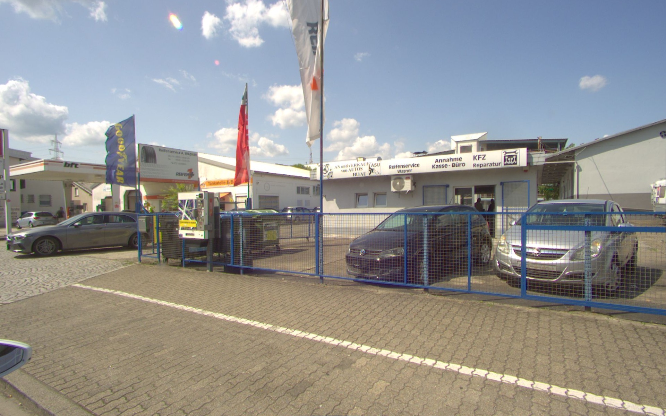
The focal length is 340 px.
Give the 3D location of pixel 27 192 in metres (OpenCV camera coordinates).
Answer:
(-42.38, -2.94, 47.26)

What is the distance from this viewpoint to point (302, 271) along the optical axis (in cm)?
806

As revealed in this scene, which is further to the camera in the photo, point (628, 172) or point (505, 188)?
point (628, 172)

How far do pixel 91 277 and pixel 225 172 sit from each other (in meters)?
25.5

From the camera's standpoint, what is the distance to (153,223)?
32.0 feet

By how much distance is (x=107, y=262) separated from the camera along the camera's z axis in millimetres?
9491

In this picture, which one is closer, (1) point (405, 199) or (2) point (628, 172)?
(1) point (405, 199)

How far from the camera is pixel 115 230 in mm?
12510

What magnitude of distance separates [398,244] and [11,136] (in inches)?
999

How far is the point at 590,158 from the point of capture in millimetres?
27245

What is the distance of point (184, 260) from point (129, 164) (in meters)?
11.5

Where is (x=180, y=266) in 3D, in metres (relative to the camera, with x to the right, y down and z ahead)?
(-4.04, 1.33, 8.99)

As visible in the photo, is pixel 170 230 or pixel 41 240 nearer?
pixel 170 230

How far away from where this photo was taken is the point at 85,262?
9.39 meters

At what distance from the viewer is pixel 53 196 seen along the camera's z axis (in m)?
49.7

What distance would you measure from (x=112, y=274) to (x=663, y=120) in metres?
34.3

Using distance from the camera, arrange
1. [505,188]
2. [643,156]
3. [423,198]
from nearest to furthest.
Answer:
[505,188] < [423,198] < [643,156]

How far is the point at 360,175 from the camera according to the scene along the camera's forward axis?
15495mm

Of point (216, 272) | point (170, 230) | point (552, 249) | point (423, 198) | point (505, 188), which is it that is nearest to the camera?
point (552, 249)

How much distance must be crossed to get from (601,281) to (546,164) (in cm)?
908

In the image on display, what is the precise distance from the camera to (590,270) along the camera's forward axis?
15.9 ft

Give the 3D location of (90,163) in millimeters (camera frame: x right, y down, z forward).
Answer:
(-18680, -3749, 26223)

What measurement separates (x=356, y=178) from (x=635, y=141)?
78.7 feet
